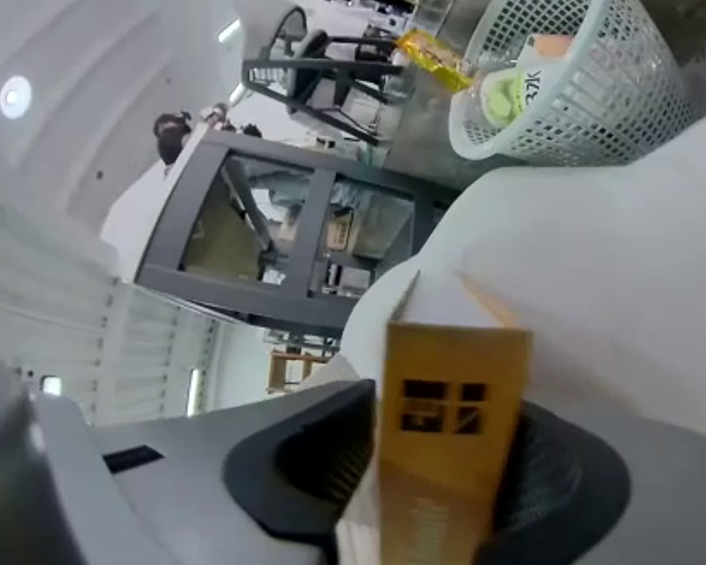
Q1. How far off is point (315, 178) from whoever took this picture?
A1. ~68.4 cm.

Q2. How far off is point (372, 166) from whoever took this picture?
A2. ~70.6 cm.

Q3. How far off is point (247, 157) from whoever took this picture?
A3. ~66.8 cm.

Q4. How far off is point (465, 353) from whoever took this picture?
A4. ~6.8 cm.

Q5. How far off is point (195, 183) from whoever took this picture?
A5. ~63.1 cm.

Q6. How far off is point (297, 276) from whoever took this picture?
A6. ~61.7 cm.

